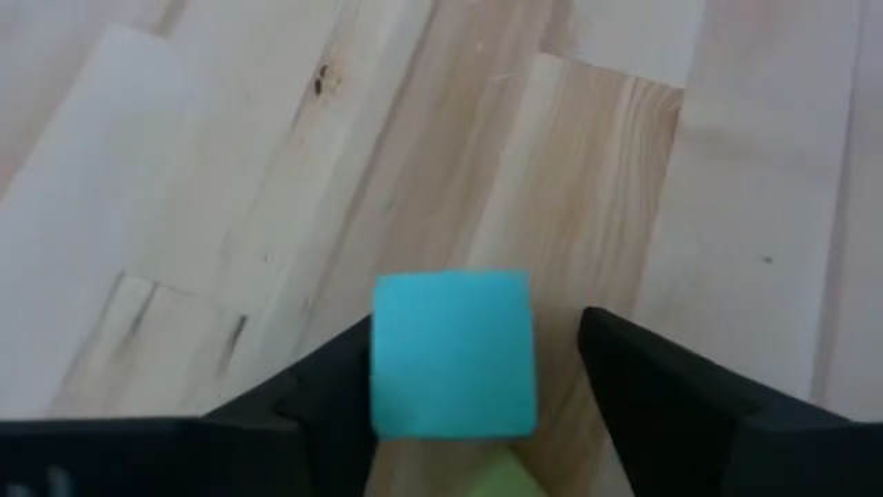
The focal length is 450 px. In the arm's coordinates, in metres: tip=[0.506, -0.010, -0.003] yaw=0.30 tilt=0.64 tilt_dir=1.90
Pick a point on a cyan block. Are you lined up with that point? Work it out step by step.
Cyan block: at (451, 338)
Where the gripper would land if it went straight down: (487, 331)
Gap right in the image ≈ -0.008 m
Gap up in the image ≈ -0.005 m
Image right, in the arm's axes = (cos(yaw), sin(yaw)) = (cos(0.30), sin(0.30)) = (0.955, 0.296)
Image up, in the arm's axes = (-sin(yaw), cos(yaw)) = (-0.296, 0.955)
Move = gap right × image right + gap up × image up = -0.008 × (0.955, 0.296) + (-0.005) × (-0.296, 0.955) = (-0.006, -0.007) m
Target = tip + move = (0.506, -0.010) + (-0.006, -0.007) = (0.500, -0.017) m
Length of the move = √((-0.006)² + (-0.007)²) = 0.009 m
Lined up (within 0.02 m)? 0.009 < 0.02, so yes
